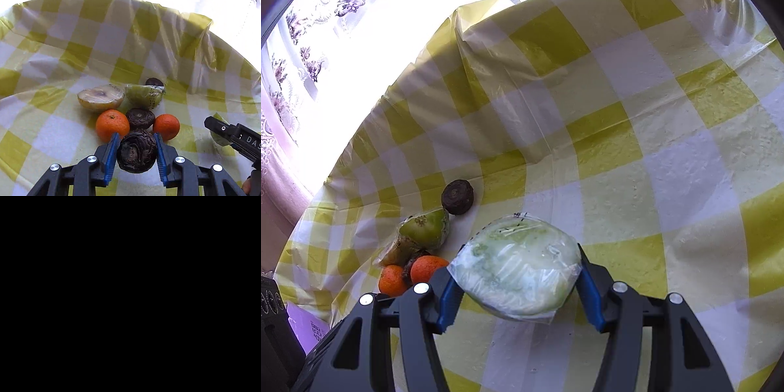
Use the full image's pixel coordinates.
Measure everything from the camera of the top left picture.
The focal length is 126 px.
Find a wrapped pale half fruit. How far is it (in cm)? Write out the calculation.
Pixel: (101, 96)
Edge pixels: (79, 103), (124, 94)
Span in pixels = √((124 - 79)² + (103 - 94)²) = 46 px
Actual span ≈ 6.1 cm
Distance from the camera = focal length × actual span / span in pixels = 126 × 6.1 / 46 = 16.7 cm
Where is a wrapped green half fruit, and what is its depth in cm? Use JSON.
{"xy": [145, 96], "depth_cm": 17.3}
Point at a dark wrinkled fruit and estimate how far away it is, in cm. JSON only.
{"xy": [136, 154], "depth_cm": 9.6}
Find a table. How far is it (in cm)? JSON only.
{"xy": [34, 112], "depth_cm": 14.1}
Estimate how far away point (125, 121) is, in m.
0.14
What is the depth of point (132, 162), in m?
0.09
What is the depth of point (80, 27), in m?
0.20
